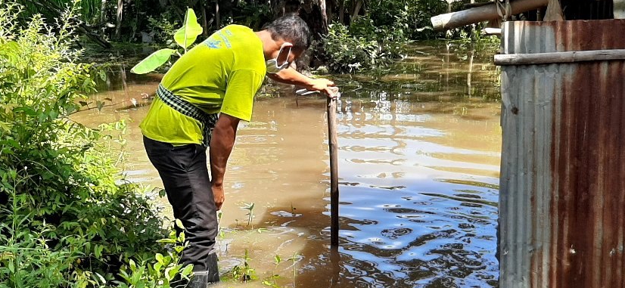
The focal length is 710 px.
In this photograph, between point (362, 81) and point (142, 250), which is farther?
point (362, 81)

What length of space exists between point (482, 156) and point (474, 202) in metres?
1.38

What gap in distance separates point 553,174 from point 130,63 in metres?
12.1

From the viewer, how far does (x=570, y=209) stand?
3.13 metres

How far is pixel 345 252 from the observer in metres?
5.18

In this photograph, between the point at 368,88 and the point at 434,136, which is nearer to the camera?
the point at 434,136

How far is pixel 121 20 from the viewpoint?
16749 mm

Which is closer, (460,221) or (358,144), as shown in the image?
(460,221)

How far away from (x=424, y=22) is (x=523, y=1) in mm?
13855

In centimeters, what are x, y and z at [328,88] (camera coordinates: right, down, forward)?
(10, -36, 459)

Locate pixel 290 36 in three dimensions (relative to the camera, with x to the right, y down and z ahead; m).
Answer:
(-0.13, -0.61, 4.01)

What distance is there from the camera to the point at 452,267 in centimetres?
489

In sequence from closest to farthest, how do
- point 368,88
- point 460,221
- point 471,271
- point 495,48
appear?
1. point 471,271
2. point 460,221
3. point 368,88
4. point 495,48

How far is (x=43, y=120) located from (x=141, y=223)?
842mm

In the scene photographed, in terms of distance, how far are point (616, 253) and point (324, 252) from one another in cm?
244

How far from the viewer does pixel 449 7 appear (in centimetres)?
1549

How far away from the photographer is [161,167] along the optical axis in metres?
3.94

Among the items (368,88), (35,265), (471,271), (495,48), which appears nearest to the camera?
(35,265)

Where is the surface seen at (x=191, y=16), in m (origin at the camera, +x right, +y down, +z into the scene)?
(-0.85, -0.89, 4.97)

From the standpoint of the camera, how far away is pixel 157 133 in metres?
3.92

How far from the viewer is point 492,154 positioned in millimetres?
7498

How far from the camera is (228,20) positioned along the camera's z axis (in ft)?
51.7

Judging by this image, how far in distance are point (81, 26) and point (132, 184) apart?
1158cm
